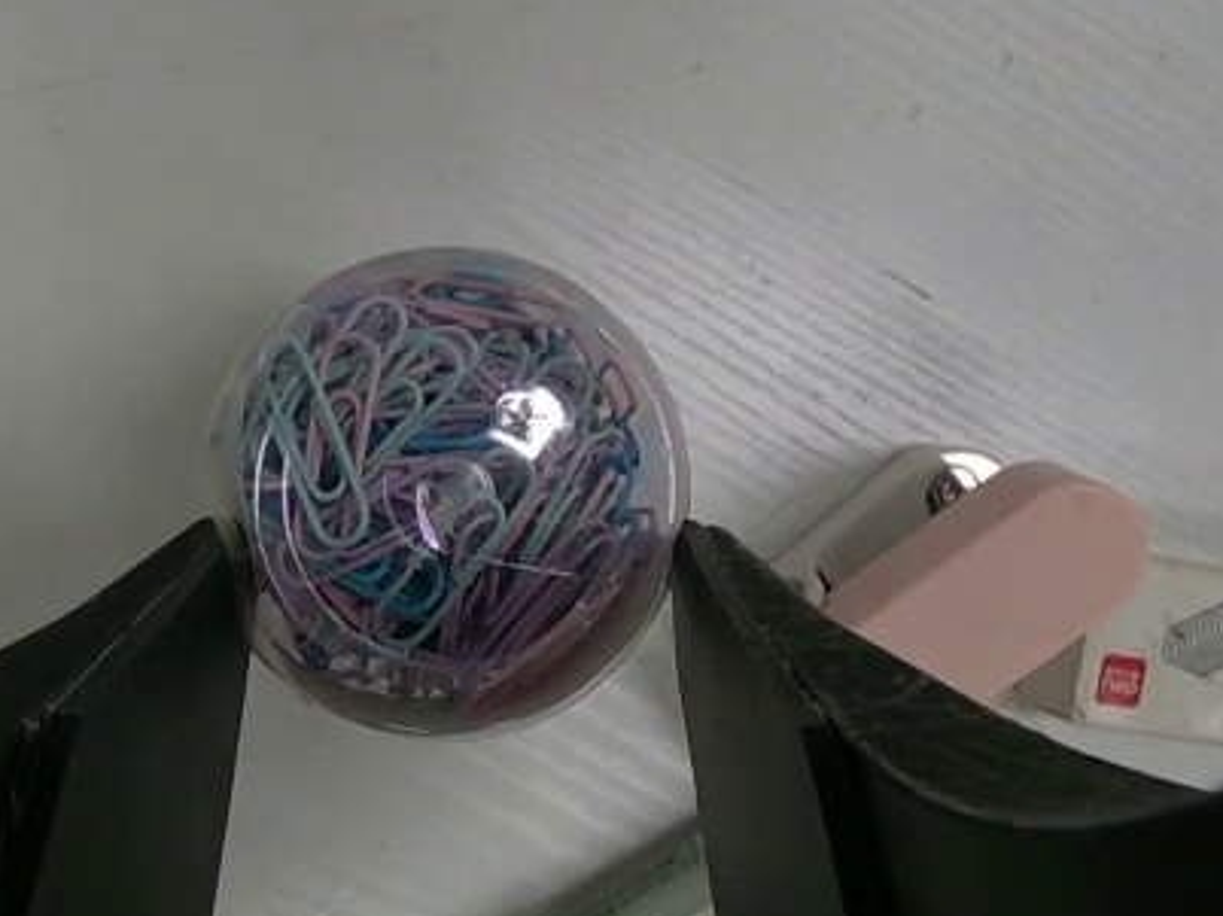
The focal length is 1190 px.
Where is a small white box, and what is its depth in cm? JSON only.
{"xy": [1215, 652], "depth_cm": 19.9}
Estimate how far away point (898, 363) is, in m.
0.205
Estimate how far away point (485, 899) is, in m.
0.194
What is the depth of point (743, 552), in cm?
13.0
